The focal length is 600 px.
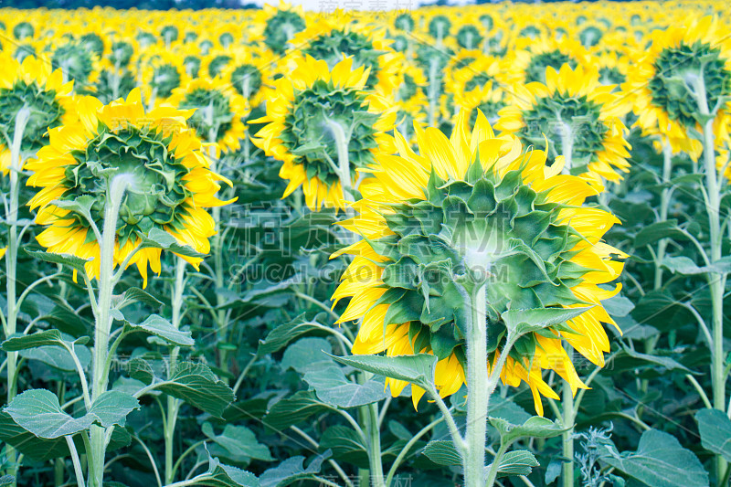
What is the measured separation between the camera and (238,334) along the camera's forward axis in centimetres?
312

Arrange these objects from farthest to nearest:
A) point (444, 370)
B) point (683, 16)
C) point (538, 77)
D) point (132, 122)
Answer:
point (683, 16) > point (538, 77) > point (132, 122) > point (444, 370)

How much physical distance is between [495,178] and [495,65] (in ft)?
10.2

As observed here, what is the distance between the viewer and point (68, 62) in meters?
4.52

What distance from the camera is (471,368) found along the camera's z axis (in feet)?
3.46

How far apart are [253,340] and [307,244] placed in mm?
776

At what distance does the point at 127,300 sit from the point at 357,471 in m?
1.35

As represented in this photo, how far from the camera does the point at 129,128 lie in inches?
59.2

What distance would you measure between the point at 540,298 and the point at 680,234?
1685 millimetres

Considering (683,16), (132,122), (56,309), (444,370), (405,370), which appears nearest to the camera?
(405,370)

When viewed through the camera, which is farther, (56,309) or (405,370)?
(56,309)

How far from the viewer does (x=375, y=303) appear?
1110 millimetres

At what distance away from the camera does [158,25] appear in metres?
9.29

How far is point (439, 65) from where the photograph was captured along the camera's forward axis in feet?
18.9

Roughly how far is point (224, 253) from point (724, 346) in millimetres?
2419

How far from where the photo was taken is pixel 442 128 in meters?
4.88

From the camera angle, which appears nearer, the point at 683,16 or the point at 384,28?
the point at 384,28

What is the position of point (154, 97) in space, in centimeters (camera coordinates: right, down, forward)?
(-141, -98, 404)

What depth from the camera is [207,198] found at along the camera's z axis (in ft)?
5.32

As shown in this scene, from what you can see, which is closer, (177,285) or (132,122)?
(132,122)

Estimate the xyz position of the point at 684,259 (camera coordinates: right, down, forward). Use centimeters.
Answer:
(113, 5, 213)

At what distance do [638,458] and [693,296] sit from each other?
3.23 ft

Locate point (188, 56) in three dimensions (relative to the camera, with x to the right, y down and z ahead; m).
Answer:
(-1.42, -1.50, 4.83)
